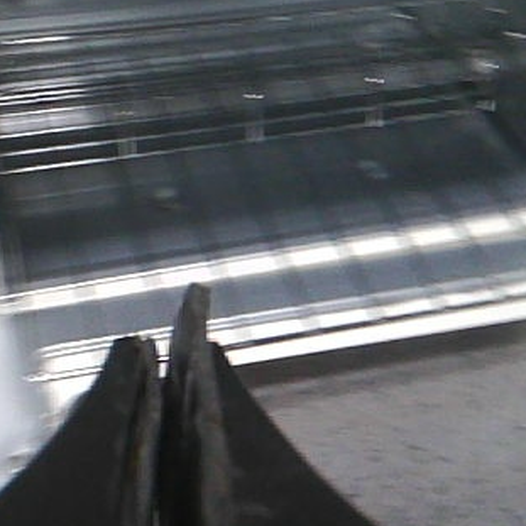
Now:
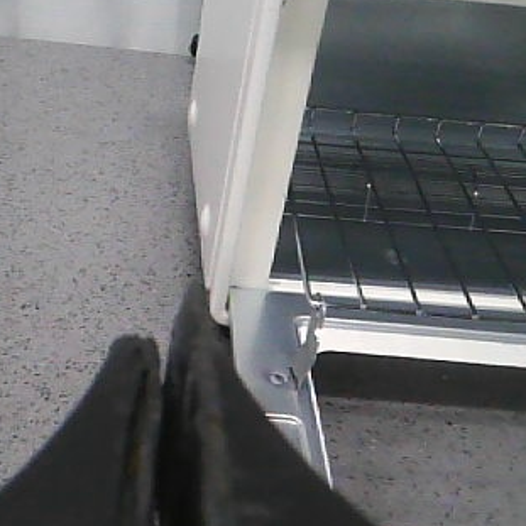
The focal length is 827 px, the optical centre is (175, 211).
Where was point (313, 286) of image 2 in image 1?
[56, 295]
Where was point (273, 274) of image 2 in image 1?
[11, 287]
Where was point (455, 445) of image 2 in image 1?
hidden
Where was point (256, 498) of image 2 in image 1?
on the gripper
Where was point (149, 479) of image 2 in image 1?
on the gripper
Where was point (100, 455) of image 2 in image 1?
on the gripper
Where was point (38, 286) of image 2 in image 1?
out of view
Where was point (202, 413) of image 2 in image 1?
on the gripper
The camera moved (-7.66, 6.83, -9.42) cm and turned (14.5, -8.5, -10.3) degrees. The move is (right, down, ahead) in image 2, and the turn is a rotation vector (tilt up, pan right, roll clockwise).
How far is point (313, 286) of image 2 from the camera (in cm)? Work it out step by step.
Same point in image 1: (56, 295)
Lens distortion: small
Corrected for the turn = (56, 295) rotated by (-14.5, 8.5, 10.3) degrees = (143, 501)
Parallax in y = 501 - 286 = 215 px
Pixels from centre = 501 - 211 = 290 px
Depth = (focal length * move down - pixels from centre * move ahead) / parallax = (827 * 6.83 - 290 * (-9.42)) / 215 = (5648.41 - (-2731.8)) / 215 = 8380.21 / 215 = 39.0 cm
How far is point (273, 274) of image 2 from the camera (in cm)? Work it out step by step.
Same point in image 1: (11, 287)
Lens distortion: small
Corrected for the turn = (11, 287) rotated by (-14.5, 8.5, 10.3) degrees = (100, 482)
Parallax in y = 482 - 274 = 208 px
Pixels from centre = 482 - 211 = 271 px
Depth = (focal length * move down - pixels from centre * move ahead) / parallax = (827 * 6.83 - 271 * (-9.42)) / 208 = (5648.41 - (-2552.82)) / 208 = 8201.23 / 208 = 39.4 cm
